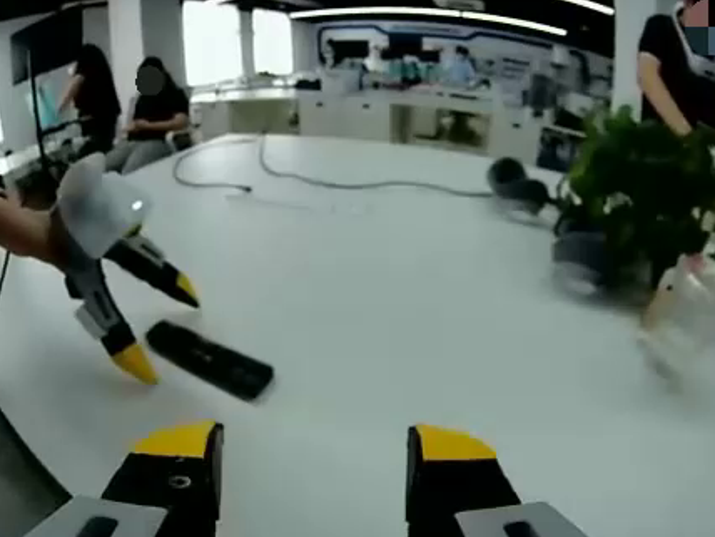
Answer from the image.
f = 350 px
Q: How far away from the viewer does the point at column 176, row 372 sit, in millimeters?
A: 302 mm
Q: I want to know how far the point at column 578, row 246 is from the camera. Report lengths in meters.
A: 0.411 m
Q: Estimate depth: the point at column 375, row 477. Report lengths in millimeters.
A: 234 mm
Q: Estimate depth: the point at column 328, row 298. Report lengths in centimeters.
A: 41.7 cm
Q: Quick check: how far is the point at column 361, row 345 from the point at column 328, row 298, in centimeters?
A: 8.5 cm
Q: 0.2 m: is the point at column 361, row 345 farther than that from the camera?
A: yes
